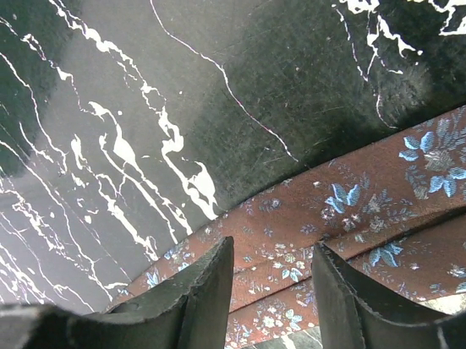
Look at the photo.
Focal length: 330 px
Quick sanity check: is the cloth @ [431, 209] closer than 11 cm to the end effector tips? Yes.
